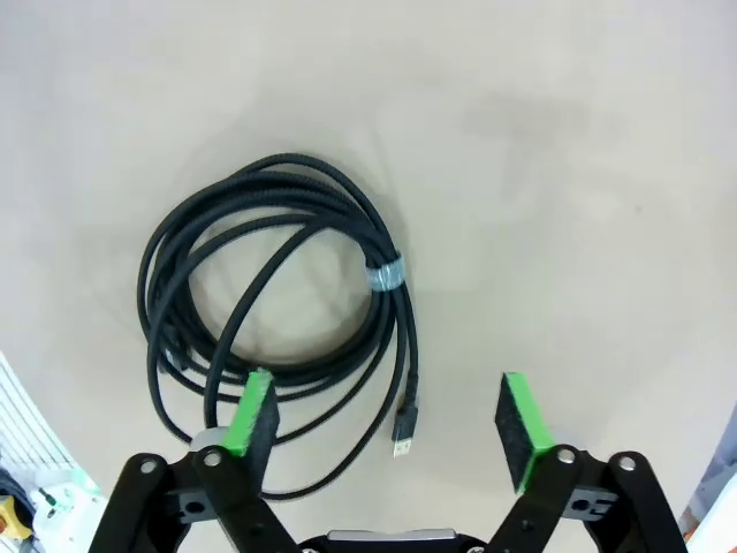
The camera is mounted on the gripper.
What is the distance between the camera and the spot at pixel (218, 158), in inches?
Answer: 6.9 inches
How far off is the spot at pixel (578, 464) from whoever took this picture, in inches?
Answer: 3.5 inches
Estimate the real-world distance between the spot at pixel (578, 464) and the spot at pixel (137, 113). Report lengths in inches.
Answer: 8.5 inches
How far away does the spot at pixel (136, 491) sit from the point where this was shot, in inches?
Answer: 3.1 inches
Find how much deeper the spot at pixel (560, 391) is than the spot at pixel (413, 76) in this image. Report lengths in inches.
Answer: 3.3 inches
